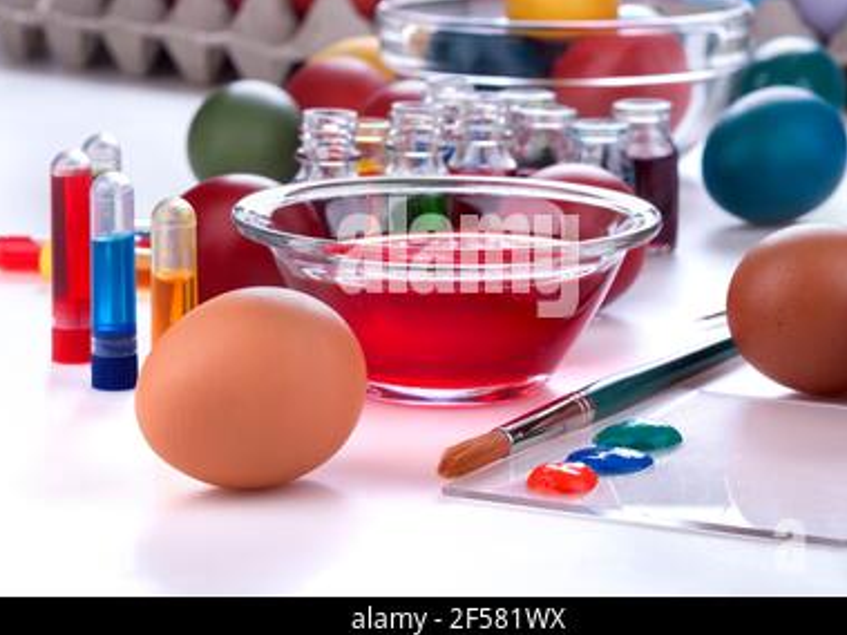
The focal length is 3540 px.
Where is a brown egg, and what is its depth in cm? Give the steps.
Pixel: (253, 390)
Opposite edges: (141, 425), (363, 354)
Size in the image = sqrt((363 - 141)^2 + (425 - 354)^2) = 233 px
Real size: about 5.8 cm
Distance from the camera = focal length * real size / size in the image = 3540 * 5.8 / 233 = 88.1 cm
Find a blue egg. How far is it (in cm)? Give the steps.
Pixel: (776, 155)
Opposite edges: (709, 193), (841, 119)
Size in the image = sqrt((841 - 709)^2 + (193 - 119)^2) = 151 px
Real size: about 5.1 cm
Distance from the camera = focal length * real size / size in the image = 3540 * 5.1 / 151 = 119.6 cm
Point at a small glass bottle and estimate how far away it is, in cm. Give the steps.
Pixel: (653, 162)
Opposite edges: (640, 99), (671, 249)
Size in the image = sqrt((671 - 640)^2 + (249 - 99)^2) = 153 px
Real size: about 5.0 cm
Distance from the camera = focal length * real size / size in the image = 3540 * 5.0 / 153 = 115.7 cm
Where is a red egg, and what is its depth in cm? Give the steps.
Pixel: (593, 229)
Opposite edges: (575, 166), (631, 285)
Size in the image = sqrt((631 - 575)^2 + (285 - 166)^2) = 132 px
Real size: about 3.9 cm
Distance from the camera = focal length * real size / size in the image = 3540 * 3.9 / 132 = 104.6 cm
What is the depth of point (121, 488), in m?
0.892
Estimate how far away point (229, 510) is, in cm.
87.6
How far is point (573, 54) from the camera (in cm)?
124.7
